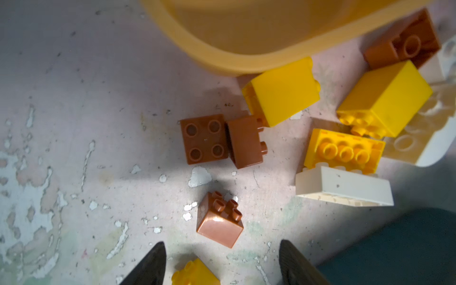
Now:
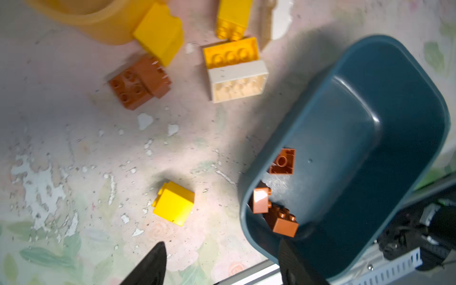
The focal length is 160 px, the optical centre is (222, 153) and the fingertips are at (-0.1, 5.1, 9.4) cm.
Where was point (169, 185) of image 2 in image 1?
[198, 263]
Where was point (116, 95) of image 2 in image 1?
[184, 143]
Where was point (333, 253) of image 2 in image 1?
out of view
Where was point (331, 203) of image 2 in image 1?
out of view
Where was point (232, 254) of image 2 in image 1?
out of view
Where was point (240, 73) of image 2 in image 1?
[360, 191]
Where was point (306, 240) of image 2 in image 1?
out of view
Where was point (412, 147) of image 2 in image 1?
out of view
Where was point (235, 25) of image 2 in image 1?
[382, 127]
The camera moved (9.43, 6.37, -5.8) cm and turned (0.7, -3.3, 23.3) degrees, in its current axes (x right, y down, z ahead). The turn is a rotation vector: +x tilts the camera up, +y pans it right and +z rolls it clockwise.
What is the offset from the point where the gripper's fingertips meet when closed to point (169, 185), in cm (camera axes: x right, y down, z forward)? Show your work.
Match in image 1: (198, 263)
Lens distortion: small
With the camera's turn undone = (198, 263) rotated by (-0.7, 3.3, -23.3) degrees = (253, 265)
Shift in x = 253 - 169 = 84 px
Pixels from centre = 253 - 222 = 31 px
Depth = (focal length * move right - pixels from centre * move ahead) / shift = (160 * 9.43 - 31 * (-5.8)) / 84 = (1508.8 - (-179.8)) / 84 = 1688.6 / 84 = 20.1 cm
Right of the camera: about -6.6 cm
Down from the camera: about 3.7 cm
Offset = (right, down, depth) - fingertips = (-6.6, 3.7, 20.1) - (-0.1, 5.1, 9.4) = (-6.5, -1.4, 10.7) cm
Between the fingers? no
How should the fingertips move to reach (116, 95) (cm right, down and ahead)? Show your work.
Match in image 1: (184, 143)
Lens distortion: small
With the camera's turn undone = (184, 143) rotated by (-0.7, 3.3, -23.3) degrees = (193, 159)
Shift in x = 193 - 116 = 77 px
Pixels from centre = 193 - 222 = -29 px
Depth = (focal length * move right - pixels from centre * move ahead) / shift = (160 * 9.43 - (-29) * (-5.8)) / 77 = (1508.8 - 168.2) / 77 = 1340.6 / 77 = 17.4 cm
Right of the camera: about -11.5 cm
Down from the camera: about -5.9 cm
Offset = (right, down, depth) - fingertips = (-11.5, -5.9, 17.4) - (-0.1, 5.1, 9.4) = (-11.4, -11.0, 8.0) cm
Between the fingers? no
